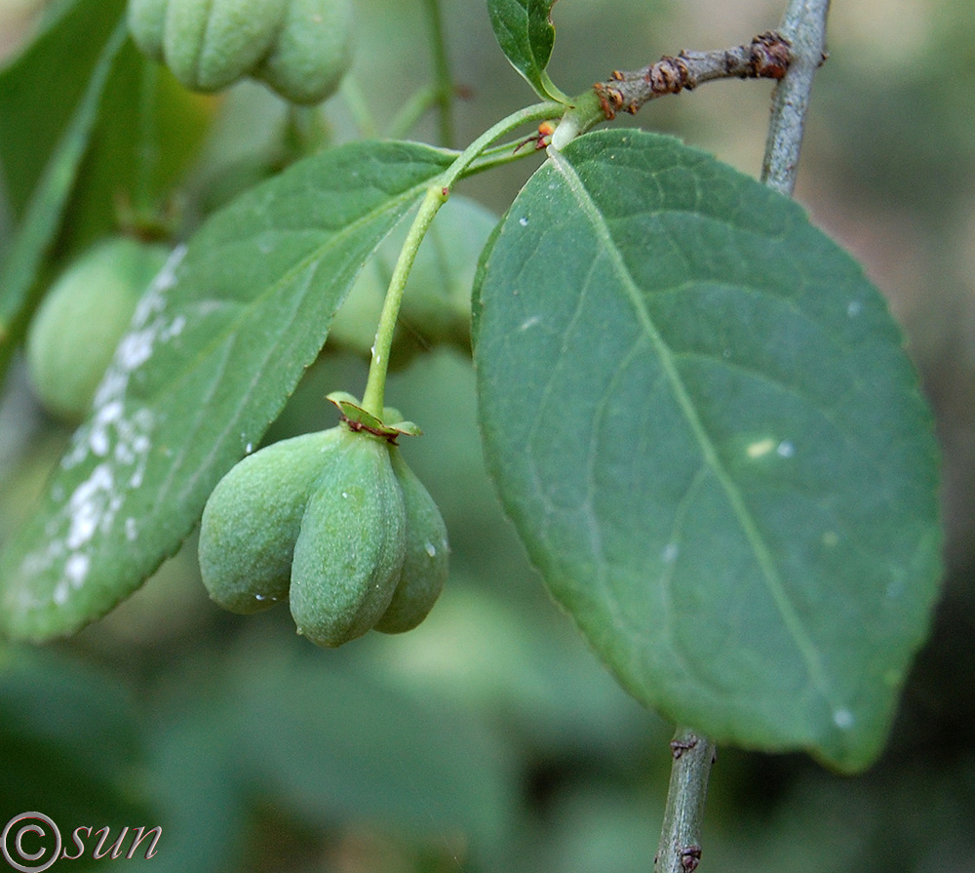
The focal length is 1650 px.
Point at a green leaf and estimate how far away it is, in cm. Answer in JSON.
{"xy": [709, 443], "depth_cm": 8.7}
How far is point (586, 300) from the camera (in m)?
0.09
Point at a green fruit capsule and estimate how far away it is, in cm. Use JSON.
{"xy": [348, 542], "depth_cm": 9.1}
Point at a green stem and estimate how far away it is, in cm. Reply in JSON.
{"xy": [418, 234], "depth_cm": 9.6}
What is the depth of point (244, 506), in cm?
9.4
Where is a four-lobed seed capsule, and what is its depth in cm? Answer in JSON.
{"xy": [326, 535], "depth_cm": 9.2}
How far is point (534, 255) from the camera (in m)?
0.10
